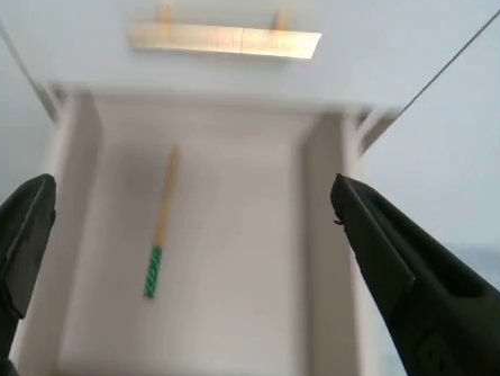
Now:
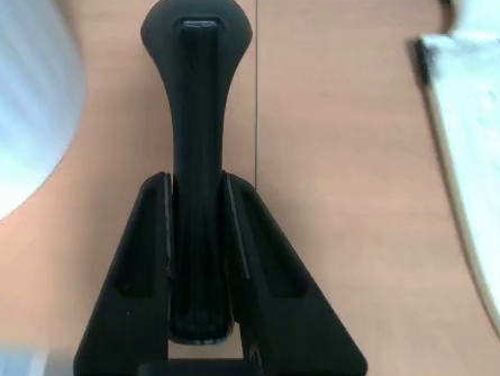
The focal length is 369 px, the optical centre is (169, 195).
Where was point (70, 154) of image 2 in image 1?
out of view
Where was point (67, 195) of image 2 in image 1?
out of view
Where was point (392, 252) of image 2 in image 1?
out of view
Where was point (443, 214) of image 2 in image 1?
out of view
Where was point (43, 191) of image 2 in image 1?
out of view
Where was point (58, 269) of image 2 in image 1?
out of view
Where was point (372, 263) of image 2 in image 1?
out of view
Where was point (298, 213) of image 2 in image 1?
out of view
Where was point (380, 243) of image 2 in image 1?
out of view
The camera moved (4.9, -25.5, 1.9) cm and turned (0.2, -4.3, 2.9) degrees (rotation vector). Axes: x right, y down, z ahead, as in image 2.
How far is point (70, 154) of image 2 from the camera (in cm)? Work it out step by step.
In image 1: out of view, so can't triangulate
Depth by eye ≈ 19.8 cm
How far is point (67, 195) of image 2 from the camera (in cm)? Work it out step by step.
In image 1: out of view, so can't triangulate
Depth by eye ≈ 19.3 cm
